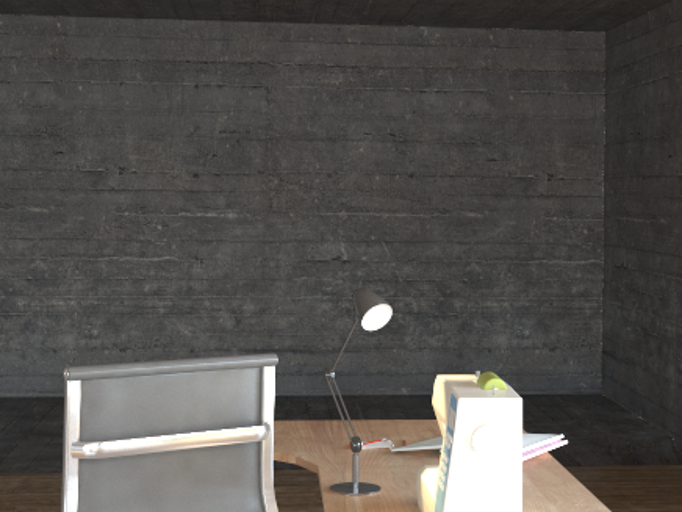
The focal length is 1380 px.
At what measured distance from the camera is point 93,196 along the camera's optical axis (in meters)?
9.62

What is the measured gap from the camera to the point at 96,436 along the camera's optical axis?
8.70 ft

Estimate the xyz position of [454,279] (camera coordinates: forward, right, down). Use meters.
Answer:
(9.77, 0.81, 0.16)

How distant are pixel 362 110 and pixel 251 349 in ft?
6.03

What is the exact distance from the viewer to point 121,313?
9.67 metres

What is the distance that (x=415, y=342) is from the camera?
9.78m

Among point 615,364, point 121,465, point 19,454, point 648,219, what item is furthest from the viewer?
point 615,364

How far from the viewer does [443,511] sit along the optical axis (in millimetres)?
2325

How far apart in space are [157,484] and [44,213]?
7.12 metres

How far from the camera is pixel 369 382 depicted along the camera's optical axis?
9.78 m

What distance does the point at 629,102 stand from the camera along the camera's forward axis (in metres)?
9.07

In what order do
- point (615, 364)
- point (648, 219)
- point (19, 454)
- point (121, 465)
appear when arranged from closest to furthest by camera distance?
point (121, 465)
point (19, 454)
point (648, 219)
point (615, 364)

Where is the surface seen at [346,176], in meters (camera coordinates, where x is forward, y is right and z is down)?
(9.70, 0.04, -0.56)

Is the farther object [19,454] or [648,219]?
[648,219]

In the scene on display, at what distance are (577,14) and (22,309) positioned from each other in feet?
13.9

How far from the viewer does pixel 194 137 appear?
9.63 metres

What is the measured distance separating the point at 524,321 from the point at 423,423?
6254mm

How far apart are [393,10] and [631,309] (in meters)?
2.51

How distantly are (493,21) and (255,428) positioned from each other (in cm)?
686

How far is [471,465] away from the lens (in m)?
2.33

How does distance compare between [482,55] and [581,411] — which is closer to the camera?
[581,411]

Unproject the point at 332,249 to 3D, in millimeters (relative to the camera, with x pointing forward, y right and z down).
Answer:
(9719, -56, -48)

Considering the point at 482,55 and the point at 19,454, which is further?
the point at 482,55
